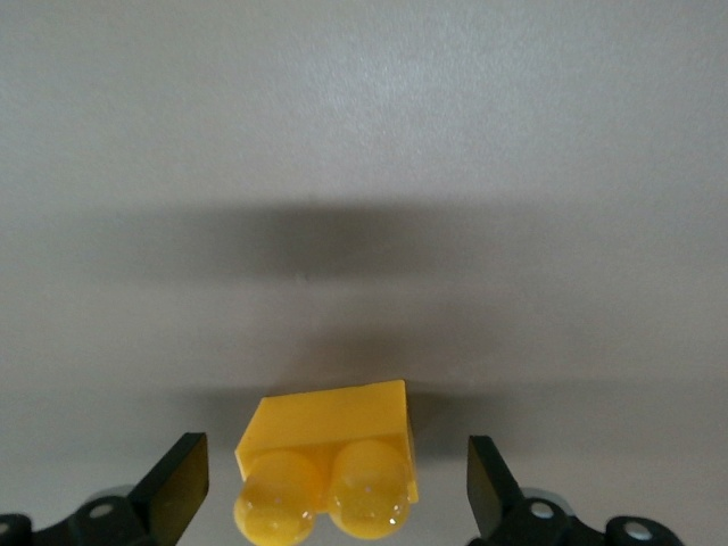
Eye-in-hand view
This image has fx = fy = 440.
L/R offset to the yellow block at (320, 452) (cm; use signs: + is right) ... -0.7
